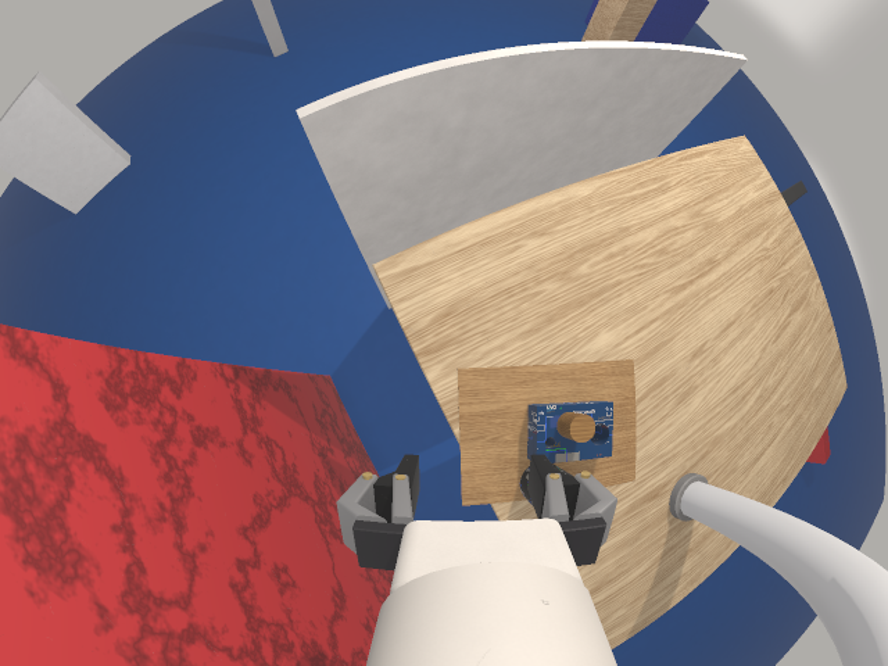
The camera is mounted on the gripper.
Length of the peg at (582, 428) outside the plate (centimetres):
4.6
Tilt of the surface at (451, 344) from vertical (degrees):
90
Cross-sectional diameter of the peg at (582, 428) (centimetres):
3.7
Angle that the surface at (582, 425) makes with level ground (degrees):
1
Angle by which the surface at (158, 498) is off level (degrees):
90
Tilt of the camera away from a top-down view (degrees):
9
